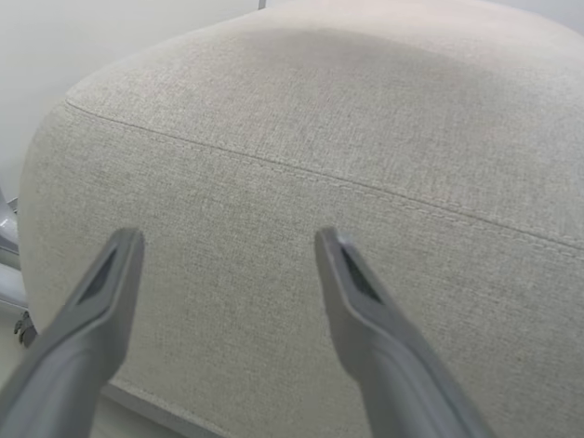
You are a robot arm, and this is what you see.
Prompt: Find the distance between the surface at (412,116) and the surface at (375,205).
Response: 0.07 meters

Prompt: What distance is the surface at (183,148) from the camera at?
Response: 0.28 meters

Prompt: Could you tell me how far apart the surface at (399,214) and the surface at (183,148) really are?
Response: 0.13 meters

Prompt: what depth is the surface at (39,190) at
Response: 0.31 meters

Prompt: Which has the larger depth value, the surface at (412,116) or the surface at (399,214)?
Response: the surface at (412,116)

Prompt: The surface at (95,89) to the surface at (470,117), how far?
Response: 0.26 meters

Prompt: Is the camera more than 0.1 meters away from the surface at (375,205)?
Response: yep

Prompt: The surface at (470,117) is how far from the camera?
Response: 0.29 meters

